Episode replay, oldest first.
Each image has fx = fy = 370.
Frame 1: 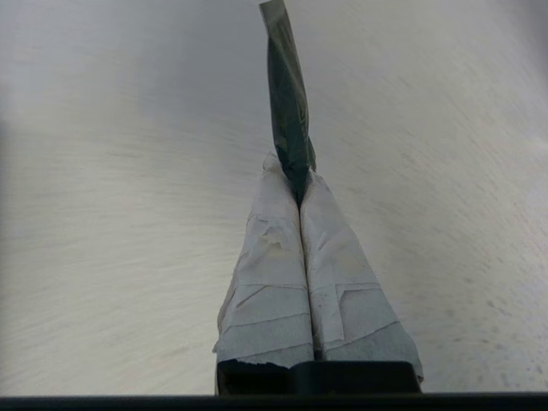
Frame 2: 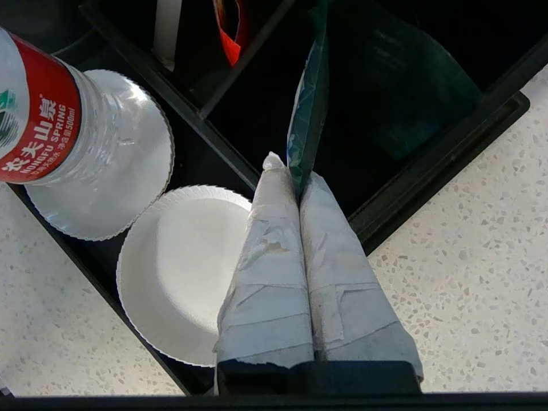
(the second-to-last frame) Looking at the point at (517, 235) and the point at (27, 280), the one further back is the point at (517, 235).
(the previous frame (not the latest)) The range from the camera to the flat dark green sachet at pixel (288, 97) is 5 in.
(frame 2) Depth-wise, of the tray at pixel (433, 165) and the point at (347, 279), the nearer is the point at (347, 279).
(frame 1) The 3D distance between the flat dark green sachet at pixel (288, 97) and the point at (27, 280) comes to 8 in.
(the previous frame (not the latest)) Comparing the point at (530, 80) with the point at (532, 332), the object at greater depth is the point at (530, 80).
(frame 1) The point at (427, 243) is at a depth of 9 in.
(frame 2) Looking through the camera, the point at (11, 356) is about 10 in away.
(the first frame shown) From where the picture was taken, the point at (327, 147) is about 10 in away.
